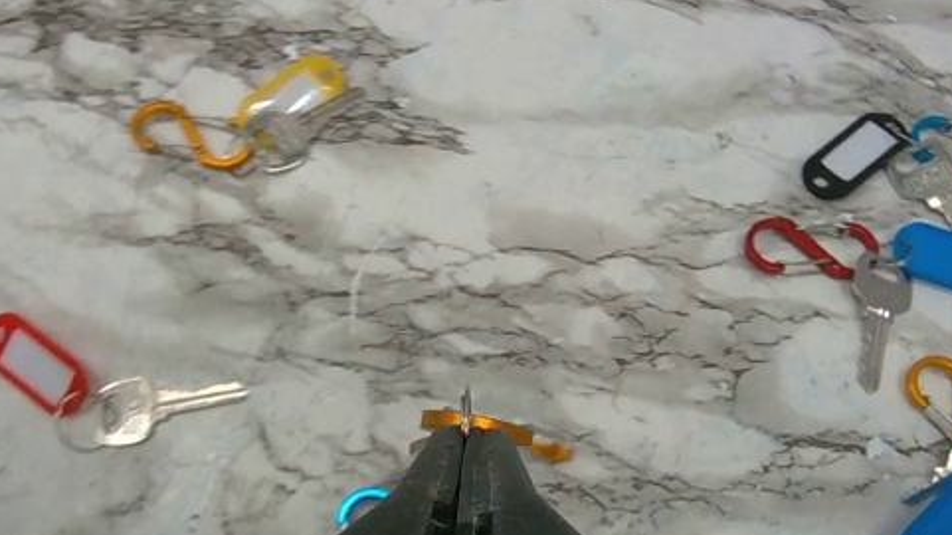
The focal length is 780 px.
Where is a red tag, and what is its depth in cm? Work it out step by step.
Position in the image: (18, 351)
Edges: (17, 388), (52, 343)
Size in the image = √((52 - 17)² + (388 - 343)²) = 57 px
Physical size ≈ 2.1 cm
Depth = focal length × physical size / size in the image = 780 × 2.1 / 57 = 28.7 cm
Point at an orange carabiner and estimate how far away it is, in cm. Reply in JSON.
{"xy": [159, 109], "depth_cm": 31.5}
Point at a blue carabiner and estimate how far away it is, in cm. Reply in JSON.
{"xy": [933, 123], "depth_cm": 31.2}
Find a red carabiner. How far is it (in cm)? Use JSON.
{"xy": [824, 262], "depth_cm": 28.9}
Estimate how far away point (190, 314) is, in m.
0.288
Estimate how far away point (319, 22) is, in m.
0.337
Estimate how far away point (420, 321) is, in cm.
28.6
